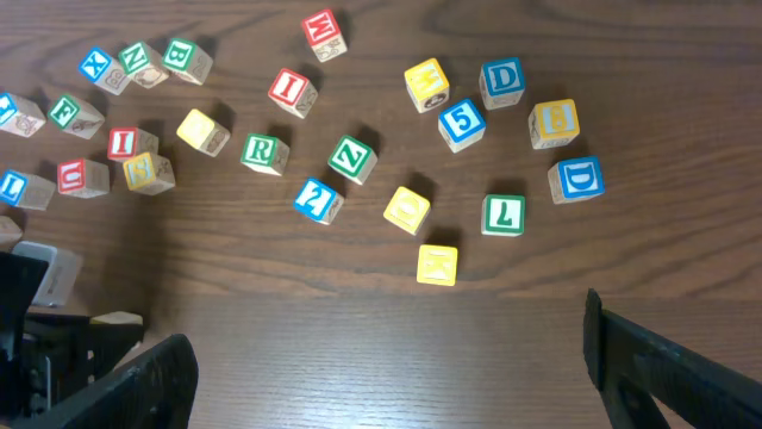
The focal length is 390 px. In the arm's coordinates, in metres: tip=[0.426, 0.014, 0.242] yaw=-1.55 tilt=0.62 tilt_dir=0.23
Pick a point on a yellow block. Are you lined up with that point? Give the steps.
Yellow block: at (437, 256)
Where the gripper would land, going straight down: (419, 303)
Gap right in the picture ≈ 0.016 m
Gap up in the picture ≈ 0.039 m
Picture right, in the arm's axes = (cos(yaw), sin(yaw)) = (cos(-1.55), sin(-1.55)) = (0.021, -1.000)
Picture up, in the arm's axes = (-sin(yaw), cos(yaw)) = (1.000, 0.021)
Move = gap right × picture right + gap up × picture up = 0.016 × (0.021, -1.000) + 0.039 × (1.000, 0.021) = (0.039, -0.015) m
Target = tip + move = (0.426, 0.014) + (0.039, -0.015) = (0.465, -0.001) m
Distance to move = √(0.039² + (-0.015)²) = 0.042 m
Lined up (within 0.02 m)? 0.042 ≥ 0.02, so no
